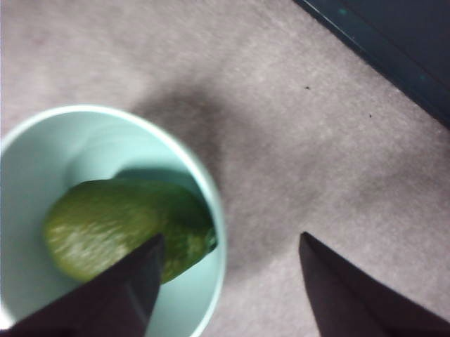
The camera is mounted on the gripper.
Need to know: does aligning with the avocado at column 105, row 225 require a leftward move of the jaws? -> yes
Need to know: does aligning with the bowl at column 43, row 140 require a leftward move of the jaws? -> yes
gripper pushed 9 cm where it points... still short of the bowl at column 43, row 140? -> no
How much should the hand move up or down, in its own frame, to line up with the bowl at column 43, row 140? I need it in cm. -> The gripper should go 3.1 cm up.
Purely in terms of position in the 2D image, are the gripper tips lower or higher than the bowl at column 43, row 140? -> The gripper tips are lower in the 2D image.
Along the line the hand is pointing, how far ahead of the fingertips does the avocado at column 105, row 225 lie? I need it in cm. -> Still 1.6 cm.
